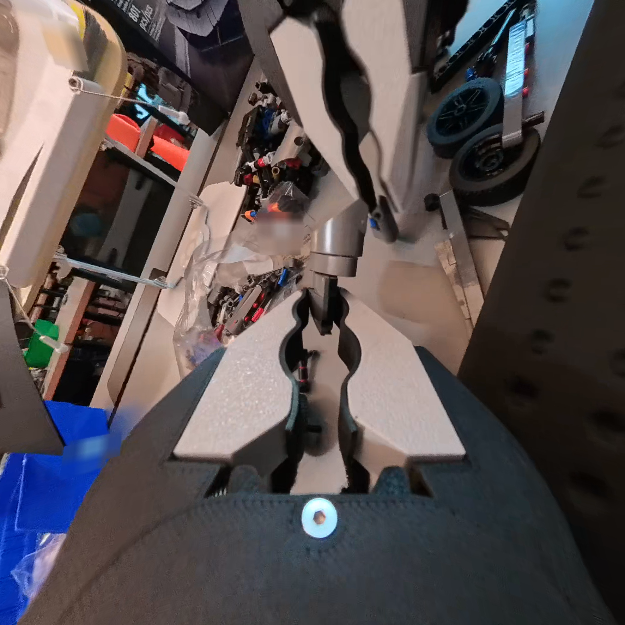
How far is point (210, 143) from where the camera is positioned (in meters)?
0.56

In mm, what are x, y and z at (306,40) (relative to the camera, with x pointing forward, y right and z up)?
(136, -2, 126)

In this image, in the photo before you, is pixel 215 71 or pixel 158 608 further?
pixel 215 71

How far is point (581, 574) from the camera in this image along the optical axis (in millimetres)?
43

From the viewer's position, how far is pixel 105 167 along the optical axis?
1139 mm

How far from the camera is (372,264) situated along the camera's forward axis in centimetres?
20.6

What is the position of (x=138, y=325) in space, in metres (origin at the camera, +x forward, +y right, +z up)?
(0.549, -0.329, -0.027)

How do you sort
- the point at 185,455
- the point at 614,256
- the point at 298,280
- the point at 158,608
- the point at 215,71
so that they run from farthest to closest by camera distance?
the point at 215,71, the point at 298,280, the point at 614,256, the point at 185,455, the point at 158,608

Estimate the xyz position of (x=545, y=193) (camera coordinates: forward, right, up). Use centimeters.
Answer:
(12.3, 10.2, 5.2)

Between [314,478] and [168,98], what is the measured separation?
0.62 metres

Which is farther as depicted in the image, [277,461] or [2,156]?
[2,156]

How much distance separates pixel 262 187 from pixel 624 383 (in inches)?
11.73

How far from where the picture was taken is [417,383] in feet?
0.26

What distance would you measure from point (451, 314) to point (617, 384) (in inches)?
2.90

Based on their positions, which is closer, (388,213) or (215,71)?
(388,213)

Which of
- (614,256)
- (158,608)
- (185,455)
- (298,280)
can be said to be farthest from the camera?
(298,280)

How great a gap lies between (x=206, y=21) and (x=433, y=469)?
0.67 metres

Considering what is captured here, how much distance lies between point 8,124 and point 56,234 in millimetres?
99

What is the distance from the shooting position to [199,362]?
0.32 meters

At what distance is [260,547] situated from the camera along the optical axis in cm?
4.5

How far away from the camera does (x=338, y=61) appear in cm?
14.5

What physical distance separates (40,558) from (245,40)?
866 millimetres

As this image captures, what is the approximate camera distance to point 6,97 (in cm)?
28.1
